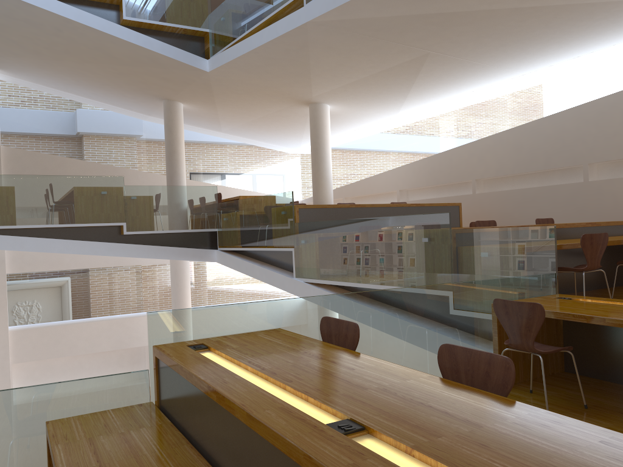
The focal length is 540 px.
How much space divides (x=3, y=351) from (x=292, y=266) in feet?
25.4

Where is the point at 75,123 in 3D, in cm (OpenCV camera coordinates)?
(-564, -264, 1292)

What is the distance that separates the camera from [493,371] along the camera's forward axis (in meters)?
2.00

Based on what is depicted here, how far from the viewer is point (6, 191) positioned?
8.08 m

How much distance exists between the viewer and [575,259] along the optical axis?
6080 millimetres

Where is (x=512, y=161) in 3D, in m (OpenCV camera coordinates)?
(3.39, -1.22, 9.11)

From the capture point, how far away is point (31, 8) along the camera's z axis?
8467 mm

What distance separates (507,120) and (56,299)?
10537 millimetres

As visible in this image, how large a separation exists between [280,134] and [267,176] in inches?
65.5

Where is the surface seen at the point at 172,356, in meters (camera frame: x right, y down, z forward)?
(-0.67, 0.59, 2.60)

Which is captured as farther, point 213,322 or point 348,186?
point 348,186

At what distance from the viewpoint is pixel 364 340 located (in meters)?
3.55

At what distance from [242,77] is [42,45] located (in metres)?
3.71

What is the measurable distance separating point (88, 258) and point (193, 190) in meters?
4.79

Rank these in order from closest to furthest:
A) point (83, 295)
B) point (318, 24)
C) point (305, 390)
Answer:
point (305, 390), point (318, 24), point (83, 295)

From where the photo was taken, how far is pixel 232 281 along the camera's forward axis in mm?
14790

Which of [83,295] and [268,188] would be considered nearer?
[83,295]

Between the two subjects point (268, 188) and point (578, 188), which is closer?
point (578, 188)

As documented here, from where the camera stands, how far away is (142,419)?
2.65 meters

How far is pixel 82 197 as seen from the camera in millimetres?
8592

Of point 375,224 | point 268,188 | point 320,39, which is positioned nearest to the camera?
point 375,224

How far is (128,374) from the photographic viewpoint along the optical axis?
2.93 meters

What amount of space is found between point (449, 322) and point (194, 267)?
11205 millimetres
